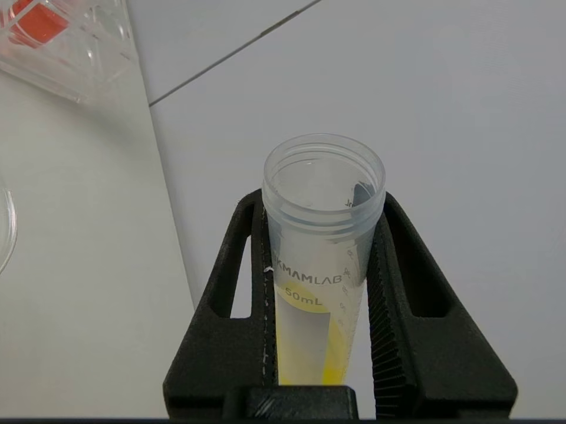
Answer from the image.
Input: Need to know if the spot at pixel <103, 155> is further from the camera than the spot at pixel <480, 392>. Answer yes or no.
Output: yes
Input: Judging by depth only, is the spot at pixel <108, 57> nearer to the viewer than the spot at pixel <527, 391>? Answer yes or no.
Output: no
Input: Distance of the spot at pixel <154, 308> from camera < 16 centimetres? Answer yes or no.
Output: no
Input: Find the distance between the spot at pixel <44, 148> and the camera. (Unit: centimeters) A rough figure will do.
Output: ~29 centimetres
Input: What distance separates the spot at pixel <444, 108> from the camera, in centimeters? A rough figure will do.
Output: ~31 centimetres
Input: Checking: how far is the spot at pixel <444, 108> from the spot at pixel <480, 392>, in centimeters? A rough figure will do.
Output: ~29 centimetres
